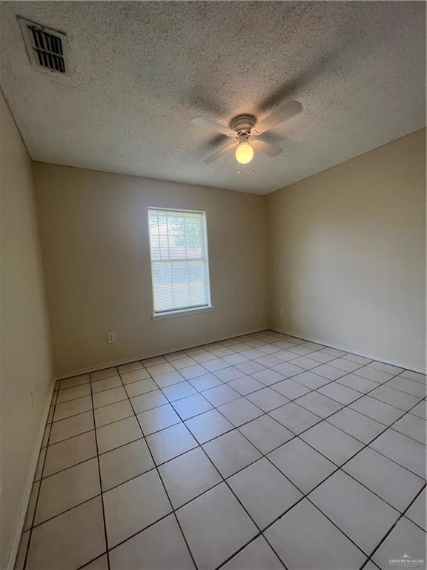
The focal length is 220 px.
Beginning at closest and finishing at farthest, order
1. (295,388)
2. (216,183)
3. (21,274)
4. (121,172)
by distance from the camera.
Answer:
(21,274) → (295,388) → (121,172) → (216,183)

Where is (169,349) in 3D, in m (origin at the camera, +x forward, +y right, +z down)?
(3.33, -0.66, 0.95)

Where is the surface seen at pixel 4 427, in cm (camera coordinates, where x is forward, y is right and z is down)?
(105, -98, 67)

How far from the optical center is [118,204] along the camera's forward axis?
291 cm

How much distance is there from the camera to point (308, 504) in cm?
116

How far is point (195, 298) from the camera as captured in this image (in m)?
3.57

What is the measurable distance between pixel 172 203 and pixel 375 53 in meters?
2.48

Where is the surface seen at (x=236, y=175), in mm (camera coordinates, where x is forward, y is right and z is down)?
(3145, 318, -1536)

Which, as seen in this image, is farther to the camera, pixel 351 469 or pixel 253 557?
pixel 351 469

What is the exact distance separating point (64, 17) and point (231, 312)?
348 cm

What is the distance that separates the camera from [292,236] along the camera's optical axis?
372cm

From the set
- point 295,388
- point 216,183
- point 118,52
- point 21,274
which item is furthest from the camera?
point 216,183

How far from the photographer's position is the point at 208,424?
179 cm

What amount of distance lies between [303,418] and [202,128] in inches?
103

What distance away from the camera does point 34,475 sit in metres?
1.39

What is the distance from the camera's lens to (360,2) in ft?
3.61

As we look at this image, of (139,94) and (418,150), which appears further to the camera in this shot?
(418,150)

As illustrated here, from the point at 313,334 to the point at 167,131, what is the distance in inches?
130

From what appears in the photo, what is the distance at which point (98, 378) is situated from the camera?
2.64 meters

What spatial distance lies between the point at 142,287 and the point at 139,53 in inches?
92.1

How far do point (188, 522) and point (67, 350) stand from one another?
231 centimetres

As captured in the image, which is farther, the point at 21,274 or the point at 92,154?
the point at 92,154

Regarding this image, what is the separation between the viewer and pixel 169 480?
52.1 inches
